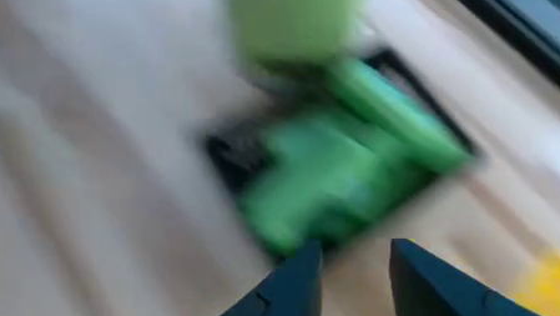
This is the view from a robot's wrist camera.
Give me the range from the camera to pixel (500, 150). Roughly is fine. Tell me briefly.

In camera coordinates, pixel (500, 150) has a depth of 12 inches.

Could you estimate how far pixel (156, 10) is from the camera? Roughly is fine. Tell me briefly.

Looking through the camera, pixel (156, 10) is about 15 inches away.

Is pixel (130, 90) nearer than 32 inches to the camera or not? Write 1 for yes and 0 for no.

1

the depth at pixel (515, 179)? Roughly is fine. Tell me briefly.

The photo places pixel (515, 179) at a depth of 12 inches.

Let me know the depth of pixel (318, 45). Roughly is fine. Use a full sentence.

From where the picture was taken, pixel (318, 45) is about 11 inches away.

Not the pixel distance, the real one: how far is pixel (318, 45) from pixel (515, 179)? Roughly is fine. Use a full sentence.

The direct distance between pixel (318, 45) and pixel (515, 179) works out to 7 inches.

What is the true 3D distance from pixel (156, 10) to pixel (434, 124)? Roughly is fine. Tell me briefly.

Straight-line distance, pixel (156, 10) to pixel (434, 124): 10 inches.

